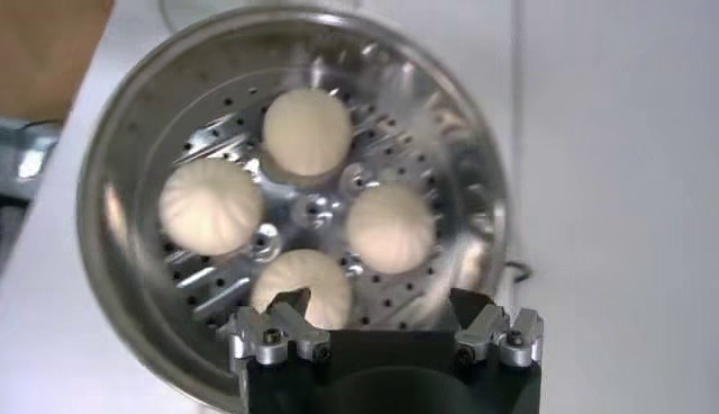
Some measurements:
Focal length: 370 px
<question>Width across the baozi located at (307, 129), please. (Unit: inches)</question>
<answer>around 3.0 inches</answer>
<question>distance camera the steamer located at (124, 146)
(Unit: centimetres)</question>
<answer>around 26.2 centimetres</answer>
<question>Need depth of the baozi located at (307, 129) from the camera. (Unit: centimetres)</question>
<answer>around 30.0 centimetres</answer>
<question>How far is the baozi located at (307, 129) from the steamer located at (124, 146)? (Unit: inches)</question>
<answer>around 5.2 inches</answer>
